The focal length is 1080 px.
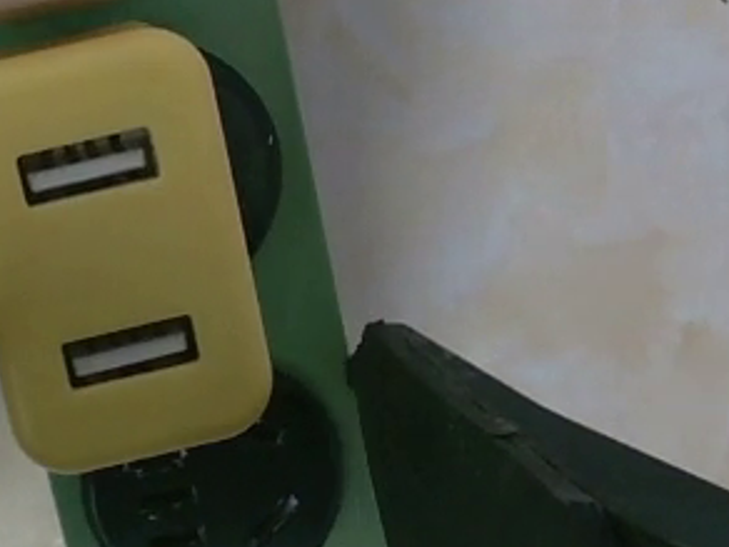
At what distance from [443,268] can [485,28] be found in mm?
40

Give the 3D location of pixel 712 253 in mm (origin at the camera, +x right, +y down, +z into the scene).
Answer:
(57, -4, 201)

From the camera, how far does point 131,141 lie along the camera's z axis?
0.10 meters

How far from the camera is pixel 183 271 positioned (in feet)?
0.33

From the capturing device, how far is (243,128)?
0.466ft

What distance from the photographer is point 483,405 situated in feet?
0.38

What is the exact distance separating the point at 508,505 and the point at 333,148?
0.09 metres

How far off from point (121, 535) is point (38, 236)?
70mm

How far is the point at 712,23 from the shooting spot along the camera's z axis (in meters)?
0.19

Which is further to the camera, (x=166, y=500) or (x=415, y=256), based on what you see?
(x=415, y=256)

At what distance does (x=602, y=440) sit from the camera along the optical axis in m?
0.11

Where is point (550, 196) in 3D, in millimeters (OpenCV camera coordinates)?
(30, -13, 191)

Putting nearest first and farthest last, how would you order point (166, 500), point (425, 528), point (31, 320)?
1. point (31, 320)
2. point (425, 528)
3. point (166, 500)

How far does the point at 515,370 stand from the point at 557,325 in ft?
0.03

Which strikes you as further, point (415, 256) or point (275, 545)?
point (415, 256)

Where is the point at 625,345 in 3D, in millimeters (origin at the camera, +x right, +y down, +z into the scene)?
(43, 12, 200)

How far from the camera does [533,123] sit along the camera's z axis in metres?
0.19

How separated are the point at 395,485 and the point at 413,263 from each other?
58 millimetres

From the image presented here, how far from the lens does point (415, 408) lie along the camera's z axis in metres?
0.13

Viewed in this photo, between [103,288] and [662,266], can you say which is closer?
[103,288]

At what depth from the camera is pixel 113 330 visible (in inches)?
4.01

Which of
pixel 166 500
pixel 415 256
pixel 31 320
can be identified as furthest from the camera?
pixel 415 256
